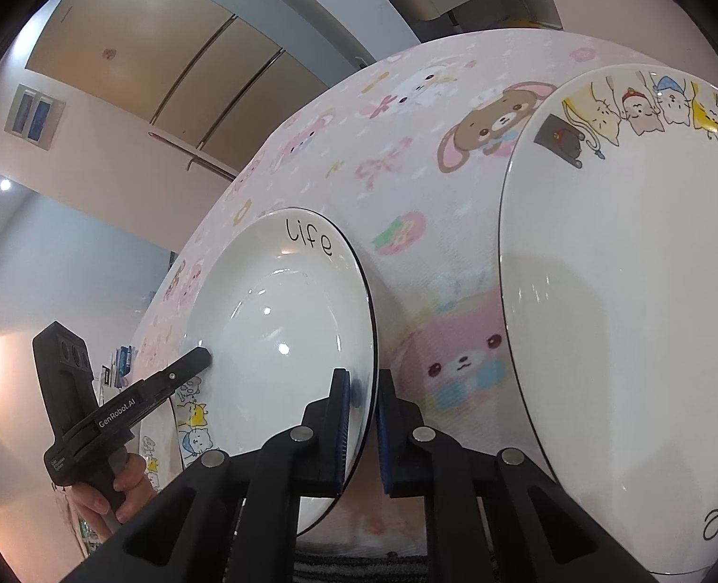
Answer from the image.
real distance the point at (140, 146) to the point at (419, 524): 1.832m.
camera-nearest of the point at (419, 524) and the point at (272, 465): The point at (272, 465).
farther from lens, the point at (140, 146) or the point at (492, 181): The point at (140, 146).
